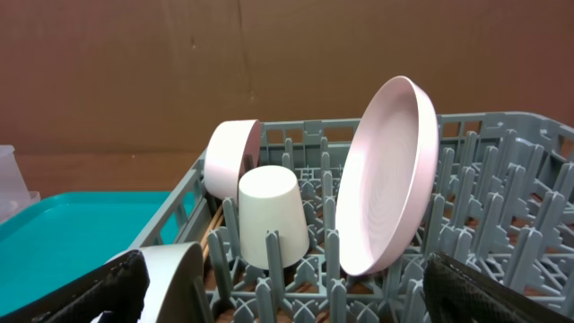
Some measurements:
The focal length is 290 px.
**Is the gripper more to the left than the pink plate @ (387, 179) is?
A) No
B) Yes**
B

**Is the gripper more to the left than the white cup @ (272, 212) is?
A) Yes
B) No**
B

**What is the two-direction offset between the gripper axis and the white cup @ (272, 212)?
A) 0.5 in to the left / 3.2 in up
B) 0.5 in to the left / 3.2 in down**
B

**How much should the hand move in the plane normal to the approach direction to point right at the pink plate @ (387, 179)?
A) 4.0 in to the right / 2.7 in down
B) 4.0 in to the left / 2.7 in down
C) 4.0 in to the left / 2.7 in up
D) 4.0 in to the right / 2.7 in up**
A

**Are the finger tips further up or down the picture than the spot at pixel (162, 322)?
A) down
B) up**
B

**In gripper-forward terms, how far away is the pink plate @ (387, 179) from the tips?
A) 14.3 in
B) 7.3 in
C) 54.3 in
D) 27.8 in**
B

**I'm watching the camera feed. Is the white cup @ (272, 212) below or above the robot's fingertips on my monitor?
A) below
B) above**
B

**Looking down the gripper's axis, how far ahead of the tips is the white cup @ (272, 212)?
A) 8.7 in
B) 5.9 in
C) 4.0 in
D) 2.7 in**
B

